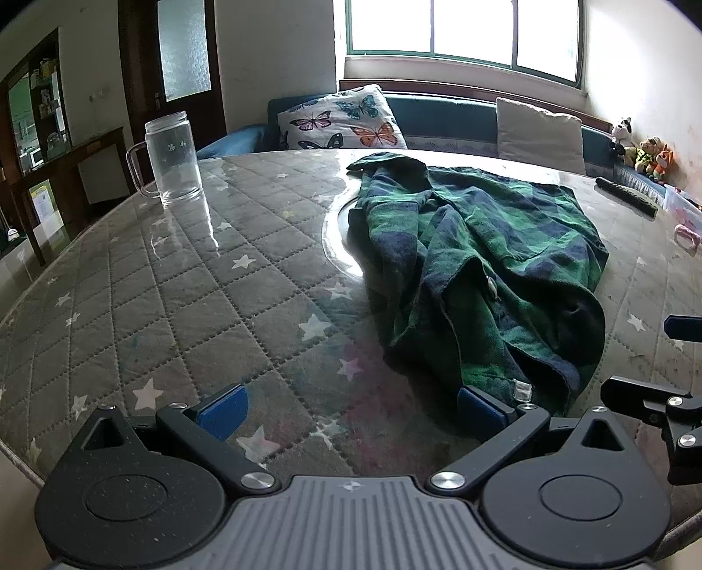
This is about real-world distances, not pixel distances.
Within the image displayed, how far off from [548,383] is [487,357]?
0.153 ft

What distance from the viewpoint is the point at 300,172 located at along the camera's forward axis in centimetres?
53.7

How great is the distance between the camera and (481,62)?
77.26 inches

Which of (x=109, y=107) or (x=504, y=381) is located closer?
(x=504, y=381)

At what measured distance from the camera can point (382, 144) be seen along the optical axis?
5.029 feet

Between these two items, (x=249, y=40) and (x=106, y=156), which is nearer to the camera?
(x=249, y=40)

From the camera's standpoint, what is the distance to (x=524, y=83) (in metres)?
1.906

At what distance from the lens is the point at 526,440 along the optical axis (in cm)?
7.4

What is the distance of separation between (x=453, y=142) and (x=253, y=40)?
1455 millimetres

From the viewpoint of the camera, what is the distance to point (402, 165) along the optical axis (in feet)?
1.366

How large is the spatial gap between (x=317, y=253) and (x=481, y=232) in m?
0.168

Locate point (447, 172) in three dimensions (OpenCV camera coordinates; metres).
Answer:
(0.142, -0.204, 0.444)

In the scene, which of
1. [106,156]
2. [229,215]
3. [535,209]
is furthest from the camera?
[106,156]

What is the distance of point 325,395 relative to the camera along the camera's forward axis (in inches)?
7.86

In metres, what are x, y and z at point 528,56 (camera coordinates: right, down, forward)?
(1.489, -2.131, 1.824)

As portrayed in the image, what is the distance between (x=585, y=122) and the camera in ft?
5.555

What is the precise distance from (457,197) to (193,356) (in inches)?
14.21

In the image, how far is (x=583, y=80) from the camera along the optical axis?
5.800ft

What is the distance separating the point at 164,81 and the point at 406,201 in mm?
2893

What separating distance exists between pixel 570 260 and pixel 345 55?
2.647m

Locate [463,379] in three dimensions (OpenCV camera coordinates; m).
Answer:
(0.059, 0.037, 0.164)

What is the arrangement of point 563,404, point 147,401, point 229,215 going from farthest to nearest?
point 229,215 > point 147,401 > point 563,404

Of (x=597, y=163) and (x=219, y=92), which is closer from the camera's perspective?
(x=597, y=163)
